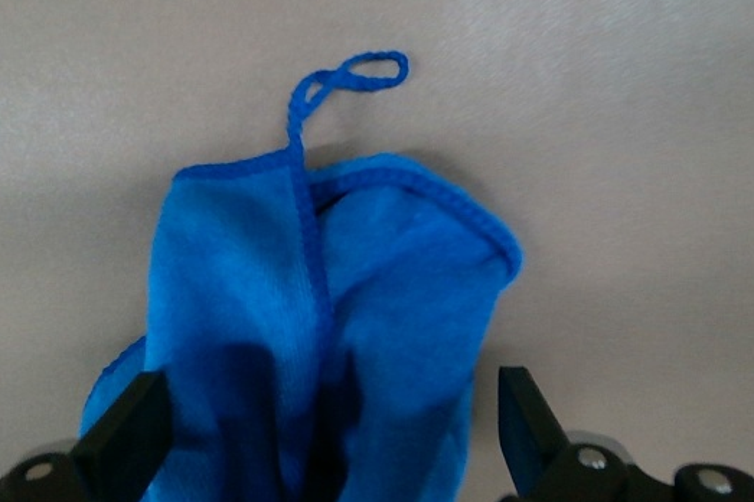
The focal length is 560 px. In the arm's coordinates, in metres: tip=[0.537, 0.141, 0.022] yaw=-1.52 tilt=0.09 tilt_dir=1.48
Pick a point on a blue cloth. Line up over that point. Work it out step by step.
Blue cloth: pixel (326, 306)
Where the gripper would land: (334, 380)
Error right in the image ≈ 0.001 m
Error up in the image ≈ 0.028 m
Image right, in the arm's axes = (cos(yaw), sin(yaw)) = (cos(-1.52), sin(-1.52)) = (0.051, -0.999)
Image up, in the arm's axes = (-sin(yaw), cos(yaw)) = (0.999, 0.051)
Move = error right × image right + error up × image up = 0.001 × (0.051, -0.999) + 0.028 × (0.999, 0.051) = (0.028, 0.000) m
Goal = tip + move = (0.537, 0.141) + (0.028, 0.000) = (0.565, 0.141) m
Length of the move = √(0.028² + 0.000²) = 0.028 m
Already lined up (within 0.02 m)? 0.028 ≥ 0.02, so no
